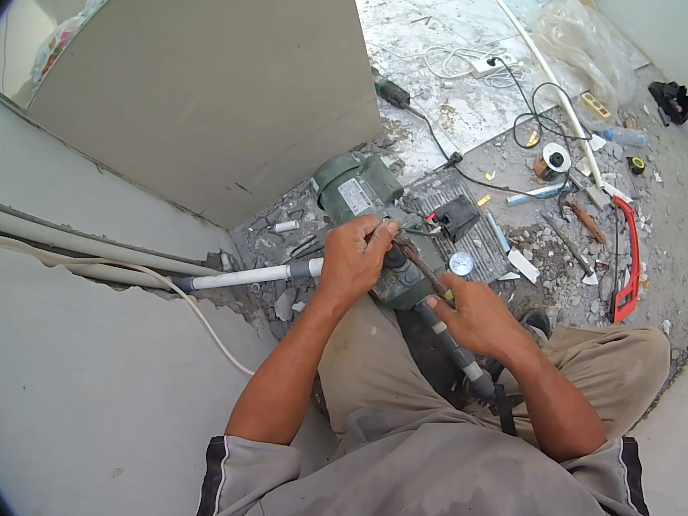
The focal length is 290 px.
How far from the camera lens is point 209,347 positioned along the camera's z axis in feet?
1.766

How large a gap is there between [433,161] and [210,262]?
27.90 inches

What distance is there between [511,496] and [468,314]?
21.4 cm

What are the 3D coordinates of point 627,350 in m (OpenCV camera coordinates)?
(0.408, 0.140, 0.260)

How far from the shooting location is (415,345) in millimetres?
780

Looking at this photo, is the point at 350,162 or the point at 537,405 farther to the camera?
the point at 350,162

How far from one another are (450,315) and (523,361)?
108 millimetres

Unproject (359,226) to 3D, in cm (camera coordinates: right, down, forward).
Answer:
(1.8, -3.7, 35.1)

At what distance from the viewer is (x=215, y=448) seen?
0.278 m

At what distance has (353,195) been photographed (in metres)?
0.602

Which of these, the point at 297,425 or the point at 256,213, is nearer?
the point at 297,425

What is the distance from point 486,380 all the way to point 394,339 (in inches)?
8.55

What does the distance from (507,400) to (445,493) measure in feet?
1.153

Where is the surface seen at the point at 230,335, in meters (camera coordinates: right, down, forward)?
(-0.269, 0.180, 0.637)

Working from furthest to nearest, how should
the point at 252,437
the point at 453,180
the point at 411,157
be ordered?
the point at 411,157
the point at 453,180
the point at 252,437

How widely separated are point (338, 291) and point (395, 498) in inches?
9.37

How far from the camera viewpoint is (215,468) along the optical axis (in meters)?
0.244

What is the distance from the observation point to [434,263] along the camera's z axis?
553 mm

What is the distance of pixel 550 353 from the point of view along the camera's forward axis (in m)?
0.513

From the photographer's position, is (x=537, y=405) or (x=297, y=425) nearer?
(x=537, y=405)

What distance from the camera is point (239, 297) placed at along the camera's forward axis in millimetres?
834

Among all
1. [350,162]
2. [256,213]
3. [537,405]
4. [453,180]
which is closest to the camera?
[537,405]

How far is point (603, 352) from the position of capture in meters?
0.310
